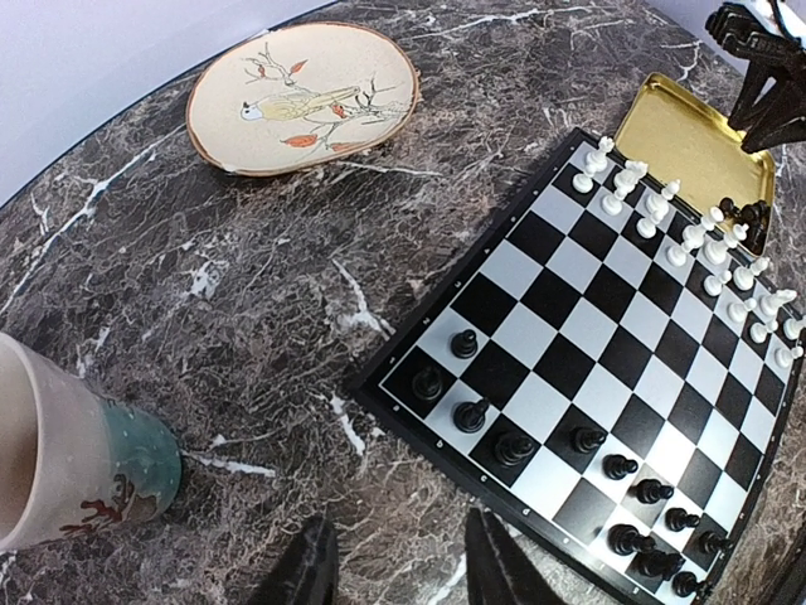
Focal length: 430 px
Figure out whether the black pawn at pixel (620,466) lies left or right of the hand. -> right
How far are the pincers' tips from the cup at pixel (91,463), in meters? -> 0.136 meters
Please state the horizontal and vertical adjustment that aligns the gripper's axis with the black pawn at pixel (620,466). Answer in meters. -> right by 0.127 meters, then down by 0.084 meters
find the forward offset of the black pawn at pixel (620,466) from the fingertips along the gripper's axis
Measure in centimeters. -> 9.4 centimeters
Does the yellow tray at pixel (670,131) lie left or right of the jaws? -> right
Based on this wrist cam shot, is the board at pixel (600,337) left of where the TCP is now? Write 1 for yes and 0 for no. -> 0
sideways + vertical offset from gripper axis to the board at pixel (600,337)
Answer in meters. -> right by 0.128 meters, then down by 0.035 meters
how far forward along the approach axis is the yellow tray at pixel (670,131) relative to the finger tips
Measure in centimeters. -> 32.5 centimeters
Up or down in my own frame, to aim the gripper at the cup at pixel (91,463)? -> down
